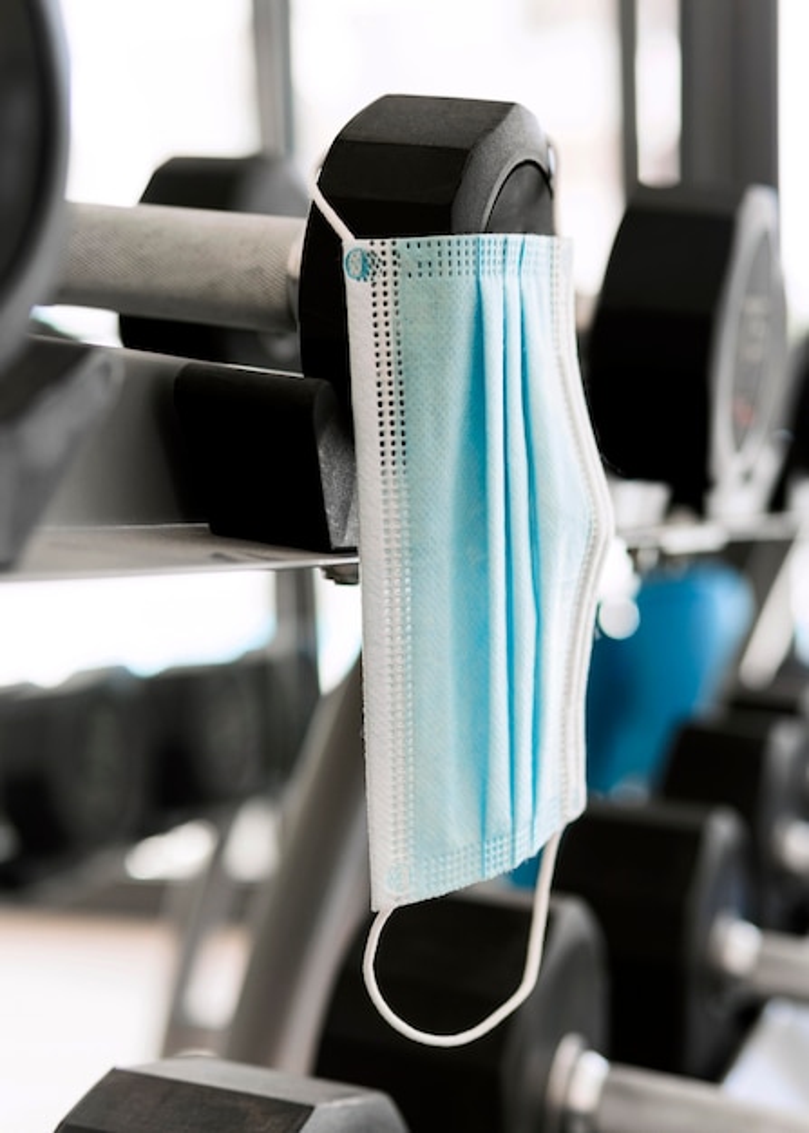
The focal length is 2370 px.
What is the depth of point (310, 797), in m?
0.824
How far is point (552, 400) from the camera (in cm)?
63.0
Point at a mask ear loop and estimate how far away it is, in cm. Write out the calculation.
Pixel: (504, 1007)
Edges: (390, 1023), (547, 914)
Size in pixels = √((547 - 390)² + (1023 - 914)²) = 191 px
Real size ≈ 5.3 cm
Depth = focal length × real size / size in pixels = 2370 × 5.3 / 191 = 65.8 cm
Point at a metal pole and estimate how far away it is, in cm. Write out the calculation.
Pixel: (308, 894)
Edges: (272, 1065), (359, 663)
Size in pixels = √((359 - 272)² + (1065 - 663)²) = 411 px
Real size ≈ 14.2 cm
Depth = focal length × real size / size in pixels = 2370 × 14.2 / 411 = 81.9 cm
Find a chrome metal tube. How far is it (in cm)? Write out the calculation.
Pixel: (183, 265)
Edges: (67, 254), (297, 276)
Size in pixels = √((297 - 67)² + (276 - 254)²) = 231 px
Real size ≈ 6.4 cm
Depth = focal length × real size / size in pixels = 2370 × 6.4 / 231 = 65.7 cm
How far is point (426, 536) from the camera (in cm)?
59.4
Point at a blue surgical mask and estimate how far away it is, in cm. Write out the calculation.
Pixel: (469, 565)
Edges: (469, 239), (476, 1036)
Size in pixels = √((476 - 469)² + (1036 - 239)²) = 797 px
Real size ≈ 20.4 cm
Depth = focal length × real size / size in pixels = 2370 × 20.4 / 797 = 60.7 cm
